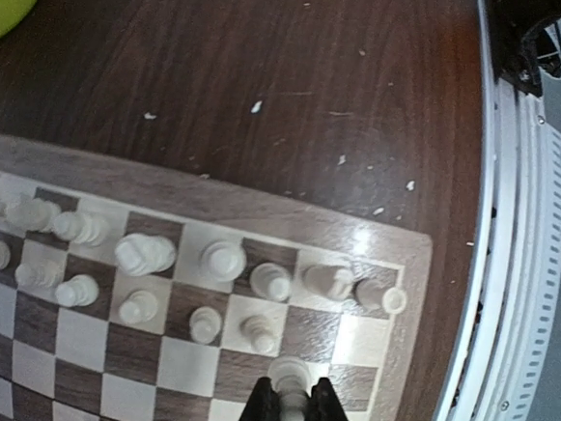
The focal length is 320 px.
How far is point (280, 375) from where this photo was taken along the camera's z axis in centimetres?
9.5

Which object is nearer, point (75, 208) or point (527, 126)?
point (75, 208)

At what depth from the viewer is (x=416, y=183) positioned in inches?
8.47

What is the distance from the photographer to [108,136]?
0.183 meters

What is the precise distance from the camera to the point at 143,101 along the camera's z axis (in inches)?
7.44

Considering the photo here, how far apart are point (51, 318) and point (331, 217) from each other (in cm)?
16.6

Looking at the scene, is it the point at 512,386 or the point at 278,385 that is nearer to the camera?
the point at 278,385

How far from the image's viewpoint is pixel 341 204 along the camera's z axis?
203 millimetres

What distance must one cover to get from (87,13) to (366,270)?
0.270 metres

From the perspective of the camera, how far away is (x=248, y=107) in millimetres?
200

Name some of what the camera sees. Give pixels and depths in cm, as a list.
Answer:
- white pawn (290, 378): 9.2 cm

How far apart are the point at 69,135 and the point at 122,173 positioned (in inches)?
2.52

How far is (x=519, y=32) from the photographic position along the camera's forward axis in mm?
237

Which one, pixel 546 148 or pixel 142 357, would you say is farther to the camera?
pixel 546 148

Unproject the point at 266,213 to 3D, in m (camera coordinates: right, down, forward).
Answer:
(-0.008, 0.002, 0.169)

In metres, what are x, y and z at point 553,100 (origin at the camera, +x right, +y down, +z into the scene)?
(0.304, -0.127, 0.261)

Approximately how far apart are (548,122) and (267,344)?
0.346 meters

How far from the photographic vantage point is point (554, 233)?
23.6cm
